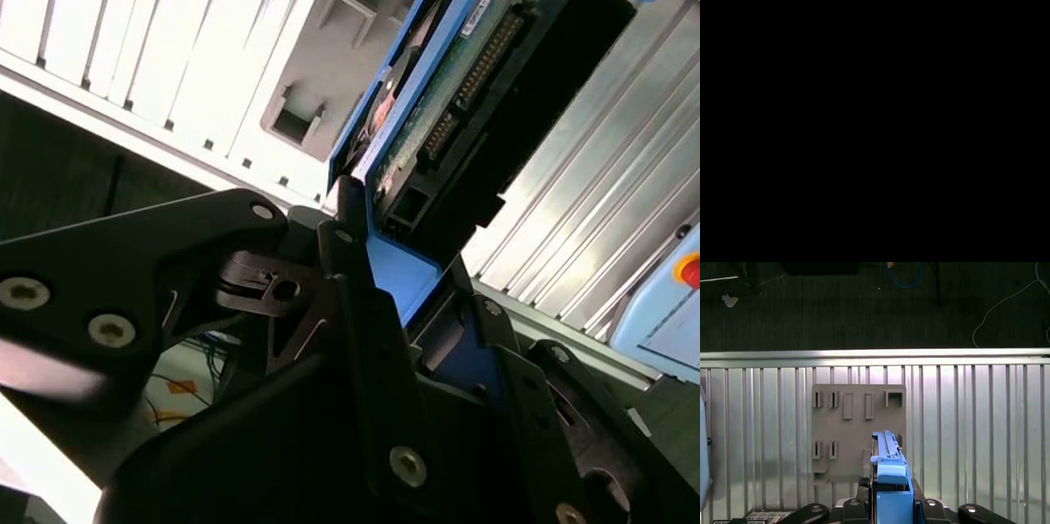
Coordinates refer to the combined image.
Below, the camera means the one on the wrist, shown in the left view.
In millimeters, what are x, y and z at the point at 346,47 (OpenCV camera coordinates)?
(-3, -186, 423)

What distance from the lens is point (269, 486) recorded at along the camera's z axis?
0.06m

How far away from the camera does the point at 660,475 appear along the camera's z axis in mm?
94

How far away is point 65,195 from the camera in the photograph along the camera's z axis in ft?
4.56

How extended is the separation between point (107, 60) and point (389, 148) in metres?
0.39

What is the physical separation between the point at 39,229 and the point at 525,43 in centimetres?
164.5

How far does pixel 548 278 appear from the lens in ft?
1.80

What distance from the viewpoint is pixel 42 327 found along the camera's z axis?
0.07 m

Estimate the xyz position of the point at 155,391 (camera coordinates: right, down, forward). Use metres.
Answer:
(-0.610, 0.408, 1.536)

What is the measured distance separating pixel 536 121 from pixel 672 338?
54.1 cm

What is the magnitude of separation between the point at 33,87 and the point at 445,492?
0.53 metres

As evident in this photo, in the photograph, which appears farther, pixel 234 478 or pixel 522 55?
pixel 522 55

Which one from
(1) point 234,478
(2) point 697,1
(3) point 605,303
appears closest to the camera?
(1) point 234,478

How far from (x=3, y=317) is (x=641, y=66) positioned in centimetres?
52.0

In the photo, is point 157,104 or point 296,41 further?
point 157,104

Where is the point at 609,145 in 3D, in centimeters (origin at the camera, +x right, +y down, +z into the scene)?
(25.5, -11.4, 47.4)

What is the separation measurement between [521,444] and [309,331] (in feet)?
0.15

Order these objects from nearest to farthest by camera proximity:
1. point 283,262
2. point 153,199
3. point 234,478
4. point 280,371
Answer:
point 234,478
point 280,371
point 283,262
point 153,199

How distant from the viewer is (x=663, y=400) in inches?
70.76

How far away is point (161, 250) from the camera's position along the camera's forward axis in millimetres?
88

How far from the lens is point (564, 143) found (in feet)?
1.55

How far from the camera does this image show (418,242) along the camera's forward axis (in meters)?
0.14

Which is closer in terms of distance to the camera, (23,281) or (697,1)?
(23,281)
